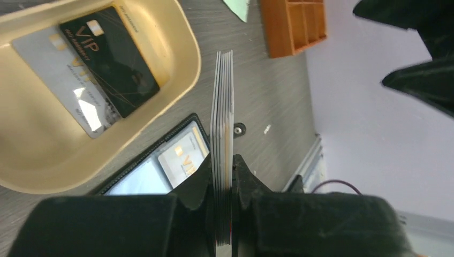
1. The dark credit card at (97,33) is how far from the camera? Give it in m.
I'd say 0.190 m.
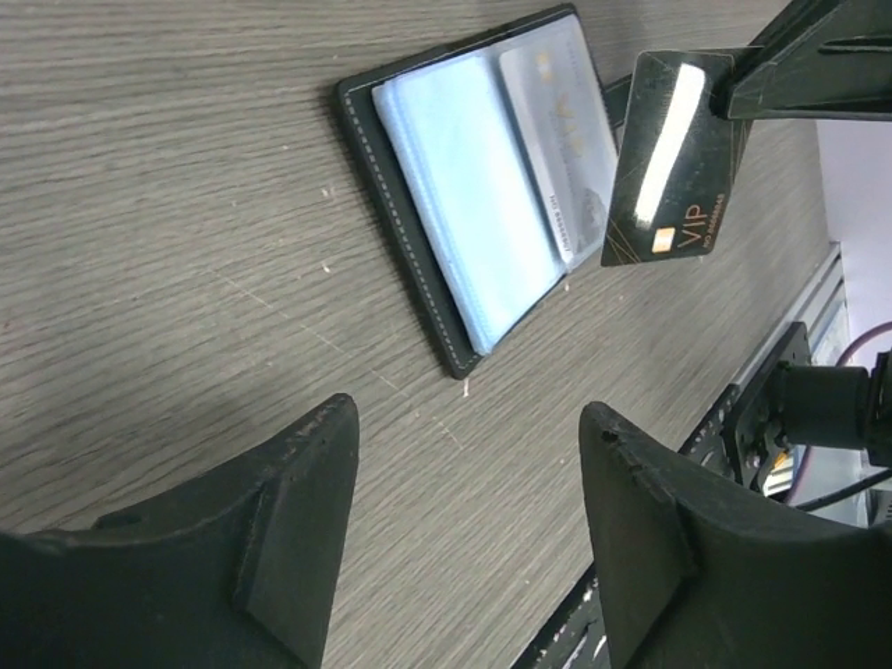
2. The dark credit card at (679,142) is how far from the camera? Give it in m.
I'd say 0.220 m.
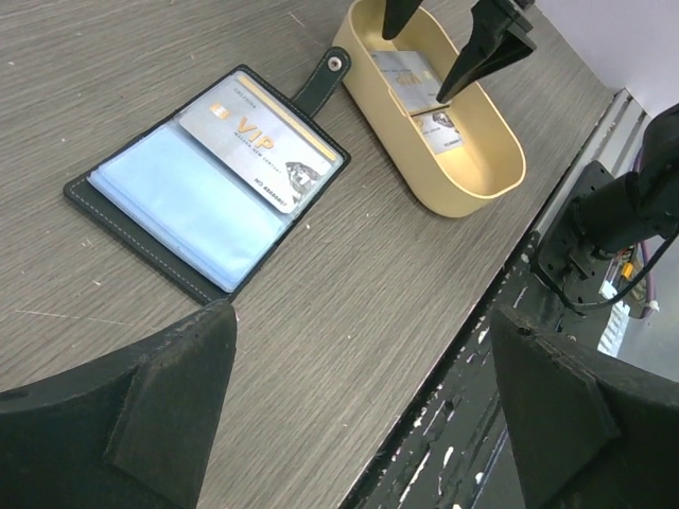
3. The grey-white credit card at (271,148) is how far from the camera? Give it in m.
I'd say 0.298 m.
